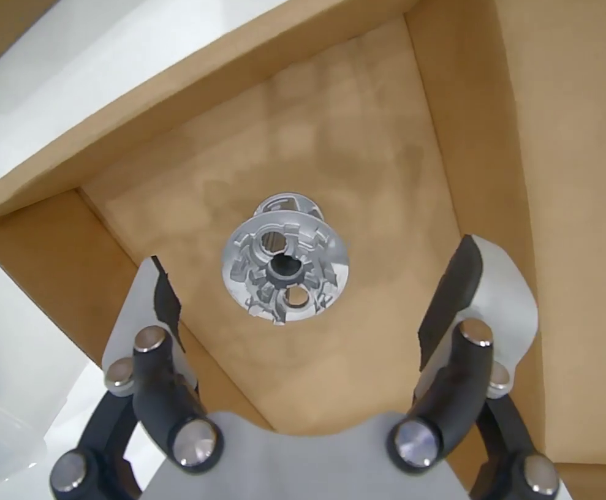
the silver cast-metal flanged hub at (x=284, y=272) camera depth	13 centimeters.
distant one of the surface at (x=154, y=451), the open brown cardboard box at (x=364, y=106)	The surface at (x=154, y=451).
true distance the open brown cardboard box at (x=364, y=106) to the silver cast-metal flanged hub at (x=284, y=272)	10 centimeters.
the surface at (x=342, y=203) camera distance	17 centimeters.
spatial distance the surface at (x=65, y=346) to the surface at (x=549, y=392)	33 centimeters.
